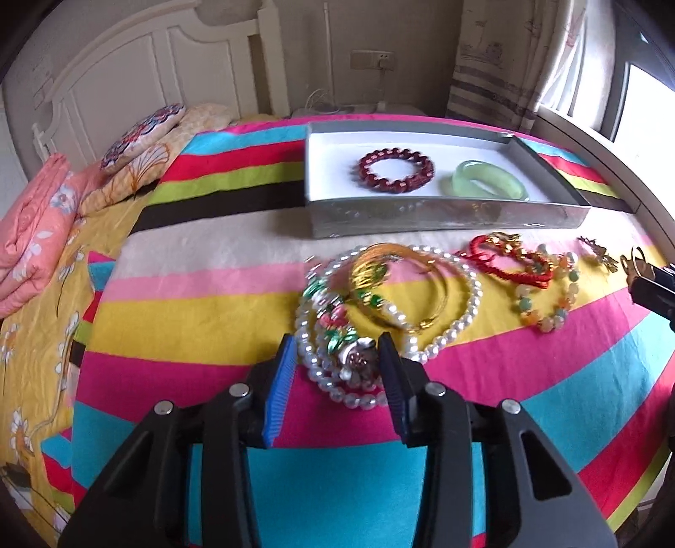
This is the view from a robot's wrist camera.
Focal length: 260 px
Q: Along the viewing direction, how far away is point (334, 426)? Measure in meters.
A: 0.107
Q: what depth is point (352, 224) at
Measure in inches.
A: 6.7
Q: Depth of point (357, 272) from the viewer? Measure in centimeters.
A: 14.7
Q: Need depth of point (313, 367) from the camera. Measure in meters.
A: 0.119
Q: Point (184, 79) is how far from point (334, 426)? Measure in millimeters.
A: 1194
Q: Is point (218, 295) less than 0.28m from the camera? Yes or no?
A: yes
